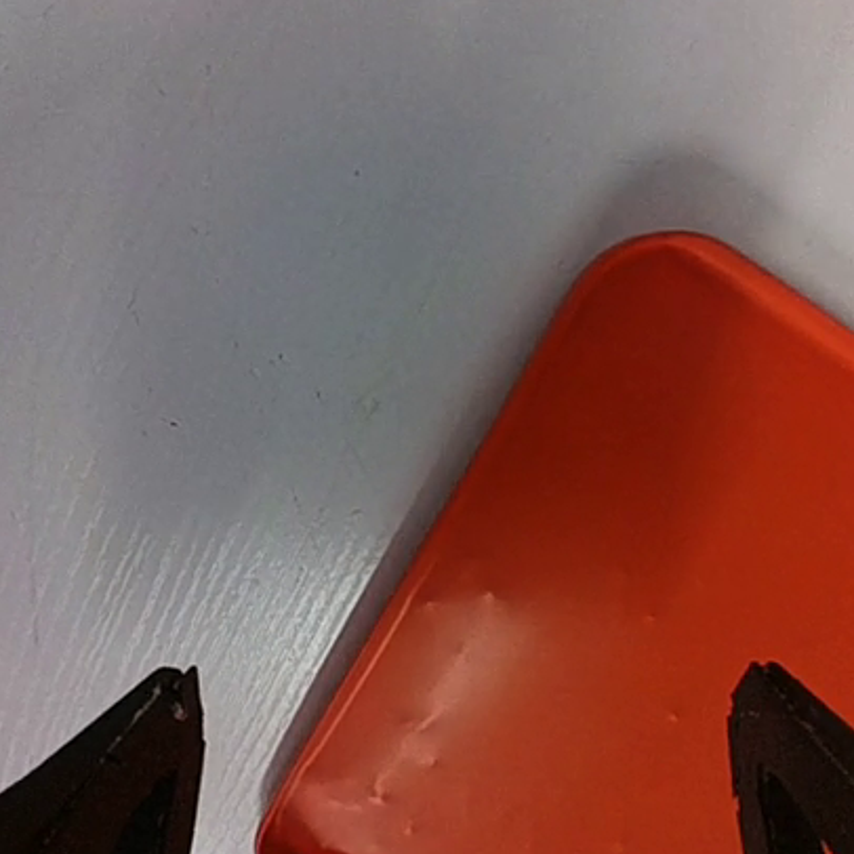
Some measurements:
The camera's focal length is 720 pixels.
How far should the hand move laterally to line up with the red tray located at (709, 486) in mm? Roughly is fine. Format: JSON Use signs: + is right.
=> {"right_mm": 52}
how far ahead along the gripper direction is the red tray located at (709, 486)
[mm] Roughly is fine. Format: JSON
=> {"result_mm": 58}
